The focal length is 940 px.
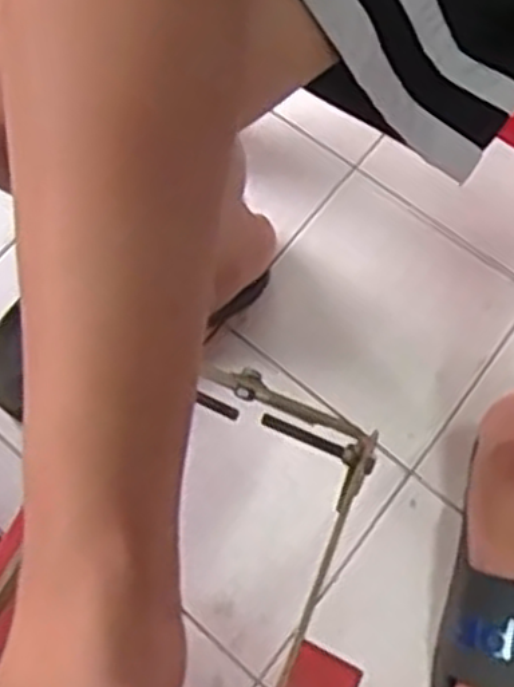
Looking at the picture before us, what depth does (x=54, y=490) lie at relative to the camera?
10.05 inches

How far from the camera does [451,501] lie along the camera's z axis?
0.810m

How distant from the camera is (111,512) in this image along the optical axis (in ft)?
0.843

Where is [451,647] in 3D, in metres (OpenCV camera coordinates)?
(0.137, 0.212, 0.746)

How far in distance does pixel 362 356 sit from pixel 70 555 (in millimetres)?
606

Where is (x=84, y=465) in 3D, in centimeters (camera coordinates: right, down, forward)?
(-4.6, 3.1, 25.8)

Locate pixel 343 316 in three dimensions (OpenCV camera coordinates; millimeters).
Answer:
(75, -26, 849)

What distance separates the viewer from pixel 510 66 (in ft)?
1.529

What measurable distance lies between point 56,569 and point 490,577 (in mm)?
547

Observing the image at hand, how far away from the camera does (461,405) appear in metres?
0.824

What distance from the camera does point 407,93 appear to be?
17.27 inches

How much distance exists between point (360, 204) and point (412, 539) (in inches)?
11.57

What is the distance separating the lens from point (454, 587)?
78.3 centimetres

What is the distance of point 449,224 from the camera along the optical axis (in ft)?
2.906

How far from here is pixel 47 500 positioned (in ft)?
0.836
